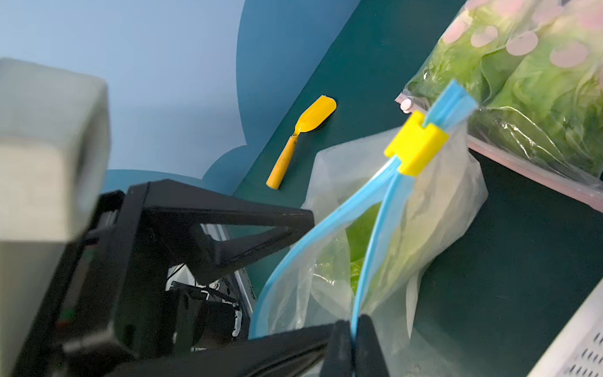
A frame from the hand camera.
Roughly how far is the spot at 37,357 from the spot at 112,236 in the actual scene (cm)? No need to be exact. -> 4cm.
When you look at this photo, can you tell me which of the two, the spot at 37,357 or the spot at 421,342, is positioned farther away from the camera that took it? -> The spot at 421,342.
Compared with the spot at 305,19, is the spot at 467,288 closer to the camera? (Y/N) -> Y.
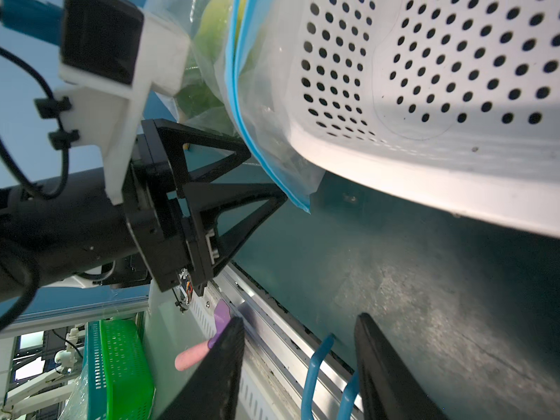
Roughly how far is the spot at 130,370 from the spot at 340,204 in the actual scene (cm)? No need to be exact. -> 72cm.
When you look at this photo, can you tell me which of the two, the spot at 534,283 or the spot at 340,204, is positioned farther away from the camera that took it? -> The spot at 340,204.
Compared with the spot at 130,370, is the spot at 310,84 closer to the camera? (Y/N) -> Y.
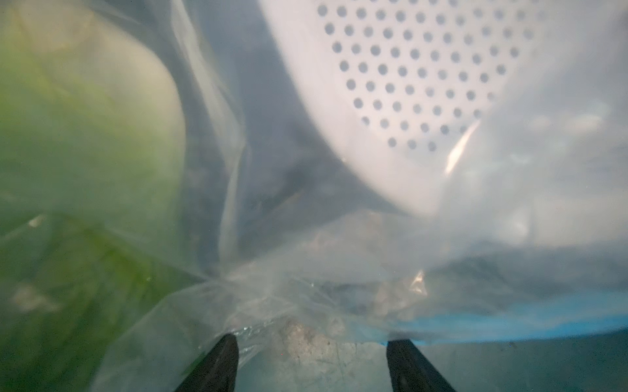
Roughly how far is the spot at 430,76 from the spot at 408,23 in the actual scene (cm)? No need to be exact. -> 3cm.
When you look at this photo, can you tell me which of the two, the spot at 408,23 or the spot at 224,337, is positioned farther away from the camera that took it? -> The spot at 408,23.
